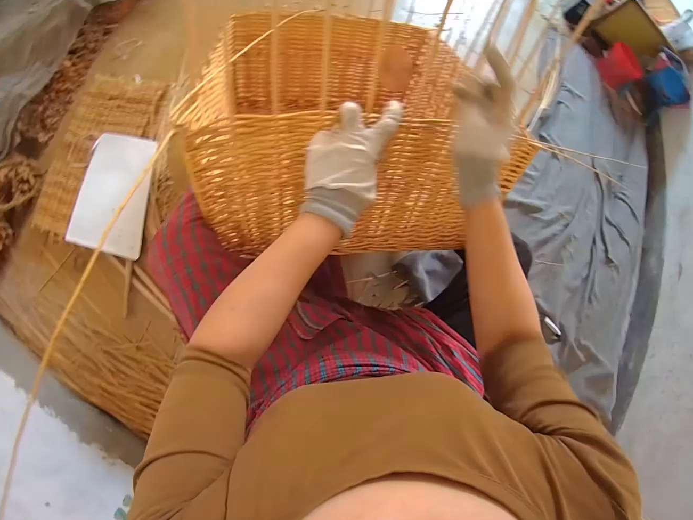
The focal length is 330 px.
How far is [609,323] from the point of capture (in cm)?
92.0

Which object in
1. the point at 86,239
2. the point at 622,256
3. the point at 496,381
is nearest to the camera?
the point at 496,381

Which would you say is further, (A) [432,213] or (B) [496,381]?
(A) [432,213]

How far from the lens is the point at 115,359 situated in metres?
0.72

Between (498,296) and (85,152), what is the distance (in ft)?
3.62

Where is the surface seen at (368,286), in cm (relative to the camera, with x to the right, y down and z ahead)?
(6.1, 7.4, 92.1)

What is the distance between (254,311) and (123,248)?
67.7 centimetres

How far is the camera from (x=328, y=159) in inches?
14.42

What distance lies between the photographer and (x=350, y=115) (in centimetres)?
36.4

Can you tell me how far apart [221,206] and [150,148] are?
52.0 centimetres

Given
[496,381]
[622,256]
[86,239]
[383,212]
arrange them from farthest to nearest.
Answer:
[622,256], [86,239], [383,212], [496,381]

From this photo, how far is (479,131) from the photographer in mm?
318

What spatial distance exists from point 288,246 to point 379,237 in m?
0.31

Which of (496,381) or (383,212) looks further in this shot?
(383,212)

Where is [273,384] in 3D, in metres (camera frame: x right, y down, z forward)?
(-0.115, 0.194, 0.481)

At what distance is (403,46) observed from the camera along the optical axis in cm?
77.2

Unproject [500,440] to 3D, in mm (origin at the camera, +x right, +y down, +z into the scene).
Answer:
(121, 139, 207)

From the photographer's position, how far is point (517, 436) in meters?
0.21

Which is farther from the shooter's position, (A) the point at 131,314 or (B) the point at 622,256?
(B) the point at 622,256

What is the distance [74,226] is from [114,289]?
0.23 m

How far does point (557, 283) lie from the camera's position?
2.914ft

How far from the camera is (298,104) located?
0.89 m

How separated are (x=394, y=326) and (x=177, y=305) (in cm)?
40.6
